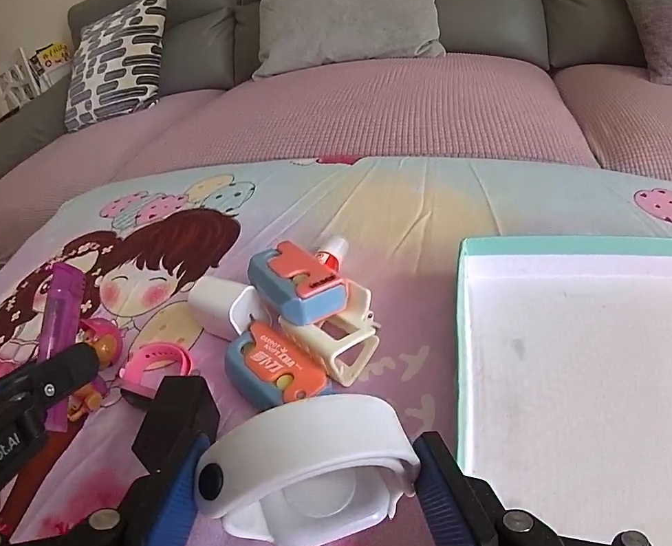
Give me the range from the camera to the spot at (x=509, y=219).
Estimated at 31.2 centimeters.
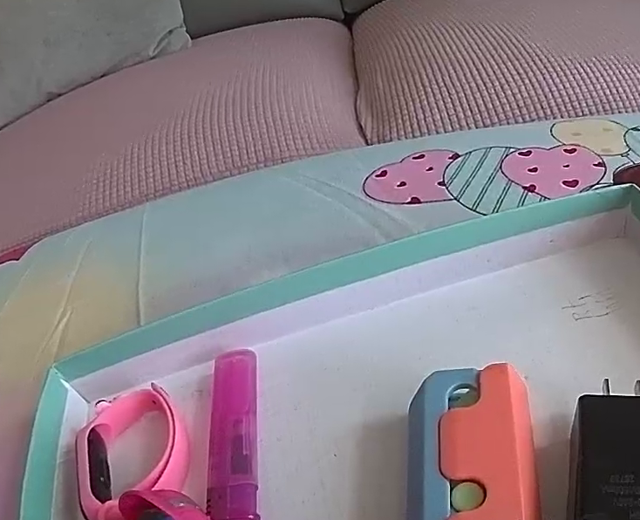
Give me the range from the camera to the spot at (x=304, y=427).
Estimated at 20.0 centimeters.
